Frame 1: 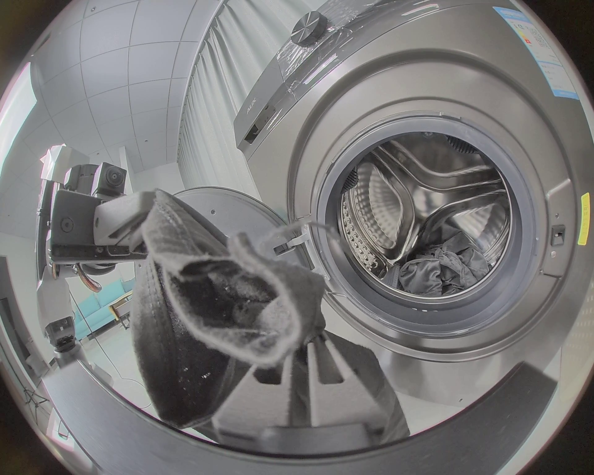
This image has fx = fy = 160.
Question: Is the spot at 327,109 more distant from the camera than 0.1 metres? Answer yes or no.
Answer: yes

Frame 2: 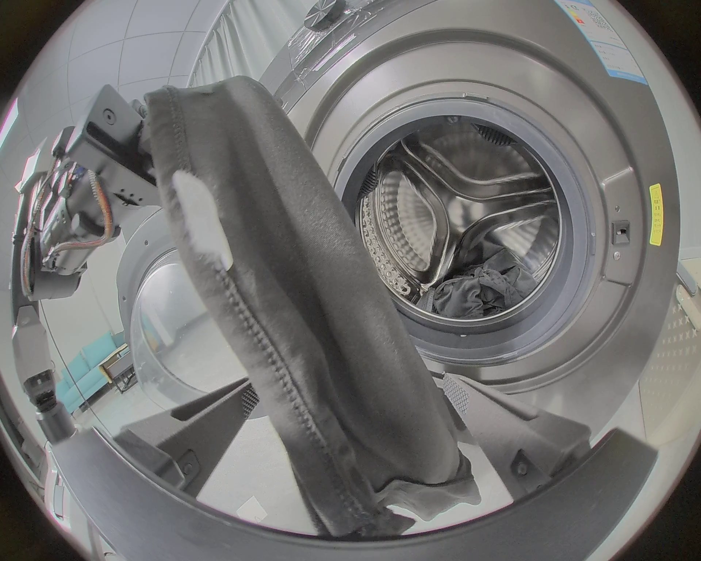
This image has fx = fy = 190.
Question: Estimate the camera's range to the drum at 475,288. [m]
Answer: 0.32 metres

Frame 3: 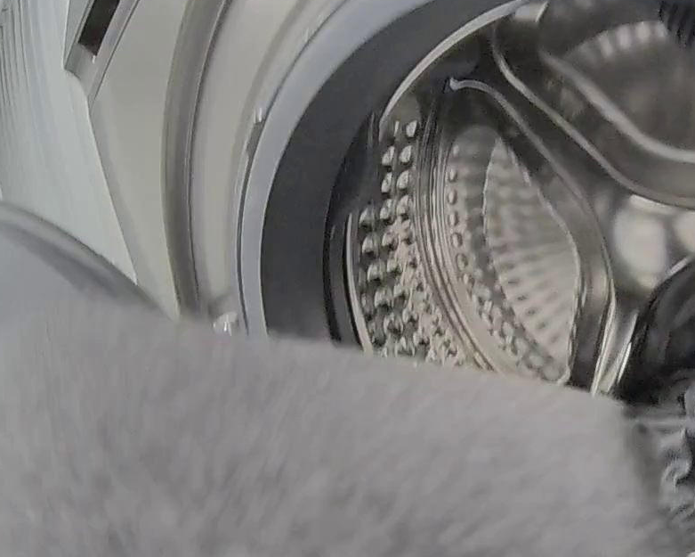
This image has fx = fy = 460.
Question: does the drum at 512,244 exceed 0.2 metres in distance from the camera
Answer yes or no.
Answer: yes

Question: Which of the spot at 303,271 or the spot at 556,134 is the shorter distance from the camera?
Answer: the spot at 303,271

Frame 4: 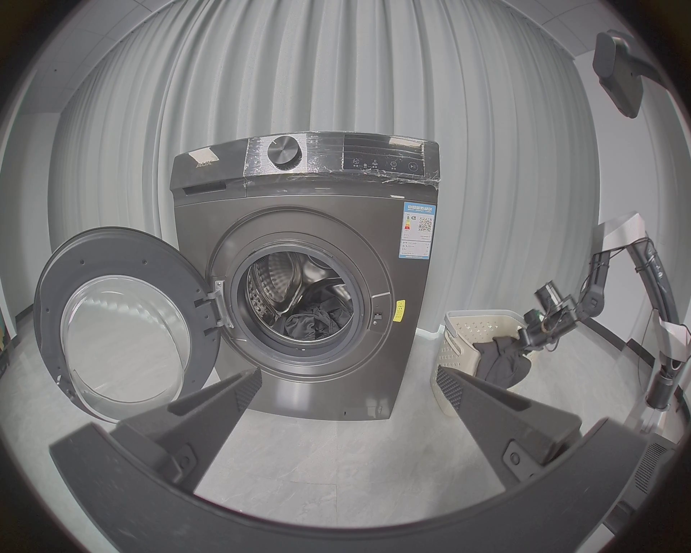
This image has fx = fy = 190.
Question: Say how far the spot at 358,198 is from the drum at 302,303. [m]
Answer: 0.53 metres

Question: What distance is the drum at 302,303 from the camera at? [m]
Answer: 0.75 metres

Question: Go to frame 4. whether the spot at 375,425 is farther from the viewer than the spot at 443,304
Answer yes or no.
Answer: no

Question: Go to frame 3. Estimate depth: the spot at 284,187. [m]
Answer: 0.21 metres

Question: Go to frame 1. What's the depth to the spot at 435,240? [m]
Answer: 0.39 metres

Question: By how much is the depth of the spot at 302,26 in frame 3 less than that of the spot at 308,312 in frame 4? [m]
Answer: 0.53 metres

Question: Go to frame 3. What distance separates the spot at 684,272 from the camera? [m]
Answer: 0.32 metres

